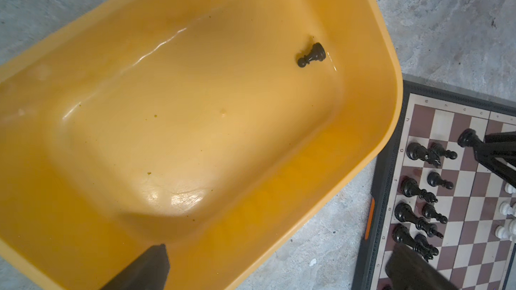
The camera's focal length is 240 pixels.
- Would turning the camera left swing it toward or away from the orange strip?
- away from
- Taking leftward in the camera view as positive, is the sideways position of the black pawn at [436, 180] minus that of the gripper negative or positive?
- negative
